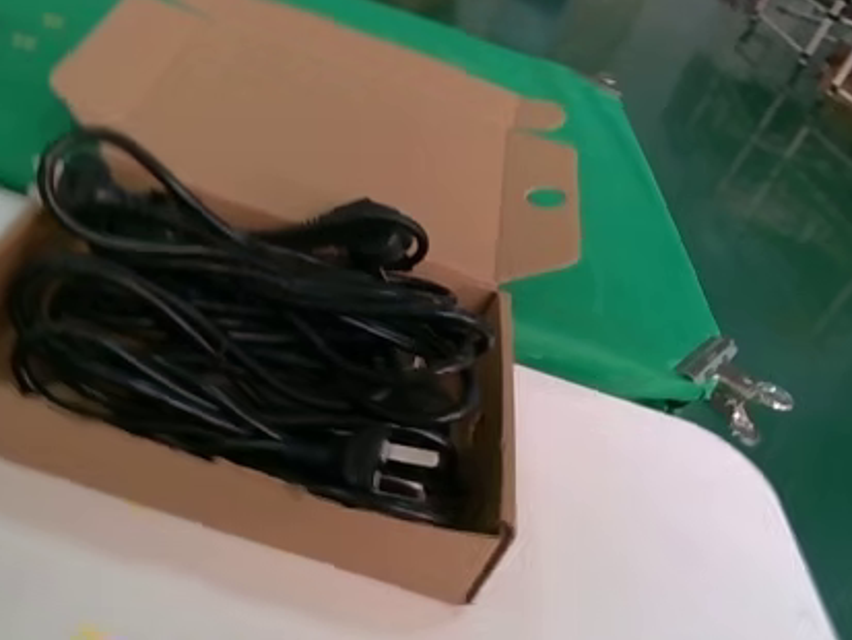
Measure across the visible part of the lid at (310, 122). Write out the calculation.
True size: about 31.6 cm
Edges: (85, 41), (576, 218)
Apparent size = sqrt((576 - 85)^2 + (218 - 41)^2) = 522 px
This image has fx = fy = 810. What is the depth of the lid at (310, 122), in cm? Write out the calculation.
Distance = focal length * true size / apparent size = 810 * 31.6 / 522 = 49.0 cm
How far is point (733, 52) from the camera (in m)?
4.399
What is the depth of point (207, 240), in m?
0.374
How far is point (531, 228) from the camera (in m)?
0.485
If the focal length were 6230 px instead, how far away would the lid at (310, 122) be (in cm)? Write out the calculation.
Distance = focal length * true size / apparent size = 6230 * 31.6 / 522 = 377.1 cm
